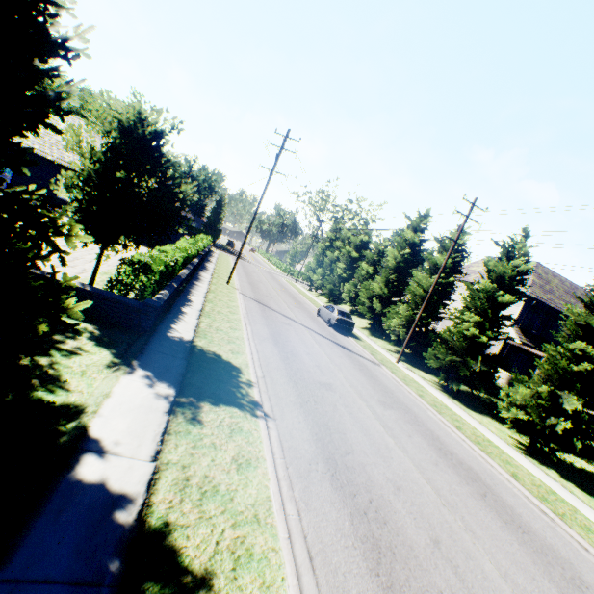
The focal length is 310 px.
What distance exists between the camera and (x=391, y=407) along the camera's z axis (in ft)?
39.9

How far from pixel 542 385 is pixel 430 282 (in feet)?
37.7

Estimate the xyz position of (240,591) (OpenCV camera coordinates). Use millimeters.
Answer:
(-657, 3432, 3561)

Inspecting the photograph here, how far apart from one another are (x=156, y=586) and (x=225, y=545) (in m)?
0.94

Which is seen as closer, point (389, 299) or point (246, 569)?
point (246, 569)

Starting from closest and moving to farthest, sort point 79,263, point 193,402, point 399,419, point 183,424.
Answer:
1. point 183,424
2. point 193,402
3. point 399,419
4. point 79,263

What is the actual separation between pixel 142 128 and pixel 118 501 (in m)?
9.46

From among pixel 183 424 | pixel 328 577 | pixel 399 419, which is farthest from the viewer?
pixel 399 419

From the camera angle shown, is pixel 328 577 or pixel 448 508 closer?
pixel 328 577

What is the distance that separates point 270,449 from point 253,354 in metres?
5.45

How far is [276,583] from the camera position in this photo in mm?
3807

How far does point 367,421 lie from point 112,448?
294 inches

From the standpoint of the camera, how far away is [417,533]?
583 cm

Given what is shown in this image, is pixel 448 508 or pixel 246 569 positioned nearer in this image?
pixel 246 569

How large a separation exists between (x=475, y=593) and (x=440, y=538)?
966 mm

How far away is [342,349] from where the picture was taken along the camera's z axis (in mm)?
18518

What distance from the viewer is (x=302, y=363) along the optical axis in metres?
12.9

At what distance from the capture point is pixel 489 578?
5479mm

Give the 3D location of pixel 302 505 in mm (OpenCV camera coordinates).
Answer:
(106, 3673, 5372)

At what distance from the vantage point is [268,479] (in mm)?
5465

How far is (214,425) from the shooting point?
635 centimetres

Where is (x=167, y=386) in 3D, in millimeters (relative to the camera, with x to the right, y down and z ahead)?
(-2945, 2043, 7013)

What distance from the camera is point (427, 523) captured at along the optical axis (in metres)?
6.26
